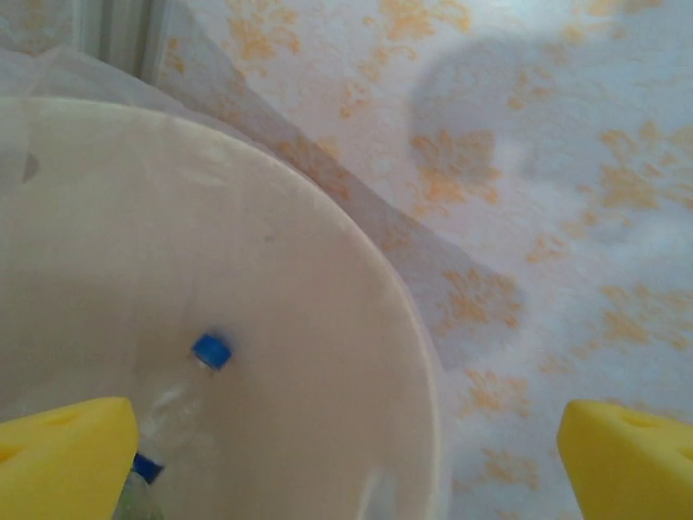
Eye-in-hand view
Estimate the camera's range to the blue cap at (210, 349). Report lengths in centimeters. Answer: It's 32.9 centimeters away.
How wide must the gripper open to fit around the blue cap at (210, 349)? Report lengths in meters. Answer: I'd say 0.028 meters.
